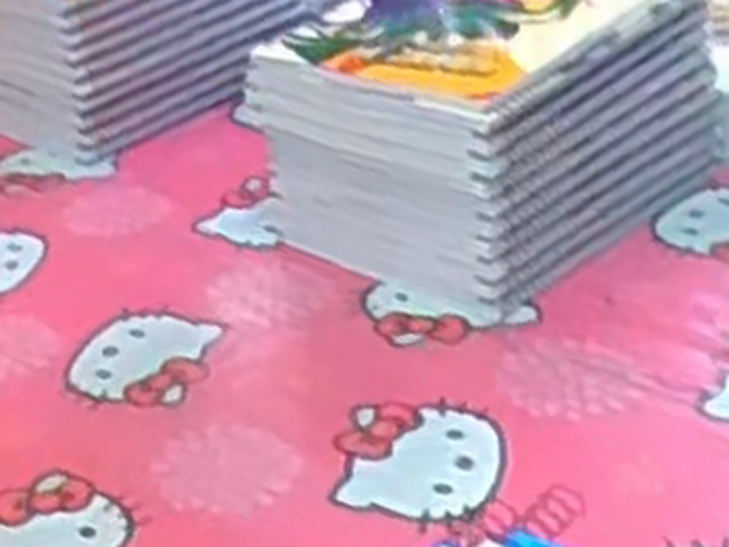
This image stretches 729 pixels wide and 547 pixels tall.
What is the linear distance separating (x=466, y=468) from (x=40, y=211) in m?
0.38

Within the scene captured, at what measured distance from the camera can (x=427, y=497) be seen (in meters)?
0.65

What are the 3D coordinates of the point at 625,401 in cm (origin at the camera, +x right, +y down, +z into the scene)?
(11.4, 5.6, 70.2)

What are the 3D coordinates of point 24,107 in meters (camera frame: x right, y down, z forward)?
(-0.225, -0.110, 1.015)

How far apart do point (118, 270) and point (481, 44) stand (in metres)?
0.24

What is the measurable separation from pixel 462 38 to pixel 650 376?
0.19 meters

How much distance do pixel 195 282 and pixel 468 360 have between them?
0.17m

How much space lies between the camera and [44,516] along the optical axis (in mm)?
664

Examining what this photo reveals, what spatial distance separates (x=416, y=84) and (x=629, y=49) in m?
0.12

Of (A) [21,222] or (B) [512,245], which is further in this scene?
(A) [21,222]

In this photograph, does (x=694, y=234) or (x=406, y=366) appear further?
(x=694, y=234)

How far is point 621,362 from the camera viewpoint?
0.73 metres

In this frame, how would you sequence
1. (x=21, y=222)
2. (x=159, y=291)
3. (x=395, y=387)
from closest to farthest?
(x=395, y=387) < (x=159, y=291) < (x=21, y=222)

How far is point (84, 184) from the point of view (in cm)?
96.8

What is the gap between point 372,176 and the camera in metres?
0.79

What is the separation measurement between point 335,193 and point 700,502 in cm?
26.4

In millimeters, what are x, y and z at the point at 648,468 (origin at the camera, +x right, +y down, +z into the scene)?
(116, 80, 658)

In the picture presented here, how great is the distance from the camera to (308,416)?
0.71 m

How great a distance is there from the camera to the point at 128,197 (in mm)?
939

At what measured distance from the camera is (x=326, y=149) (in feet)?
2.64

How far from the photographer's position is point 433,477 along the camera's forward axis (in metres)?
0.66

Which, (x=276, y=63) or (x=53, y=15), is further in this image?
(x=53, y=15)

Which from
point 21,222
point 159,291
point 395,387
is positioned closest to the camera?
point 395,387
